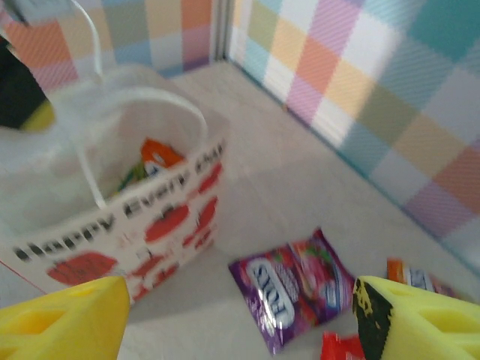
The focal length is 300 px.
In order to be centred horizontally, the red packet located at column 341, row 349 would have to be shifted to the left.
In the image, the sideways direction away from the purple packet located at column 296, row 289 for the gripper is left.
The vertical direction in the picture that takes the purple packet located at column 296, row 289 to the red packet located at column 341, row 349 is down.
